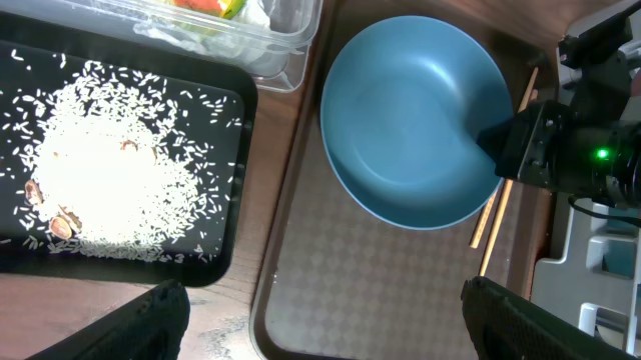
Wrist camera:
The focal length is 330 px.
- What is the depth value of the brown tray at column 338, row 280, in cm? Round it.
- 33 cm
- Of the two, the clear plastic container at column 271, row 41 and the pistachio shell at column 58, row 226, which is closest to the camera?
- the clear plastic container
